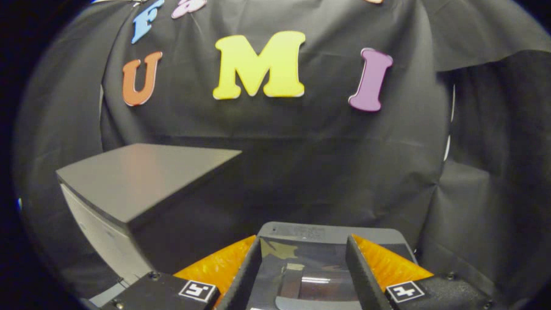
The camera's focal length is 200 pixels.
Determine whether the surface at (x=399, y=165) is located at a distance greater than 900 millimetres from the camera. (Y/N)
N
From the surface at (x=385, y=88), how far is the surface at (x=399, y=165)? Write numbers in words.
Three hundred twenty-one millimetres
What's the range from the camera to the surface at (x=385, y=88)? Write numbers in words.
Five hundred sixty millimetres
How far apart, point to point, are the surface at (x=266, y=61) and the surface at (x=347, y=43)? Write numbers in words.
Two hundred ninety-nine millimetres
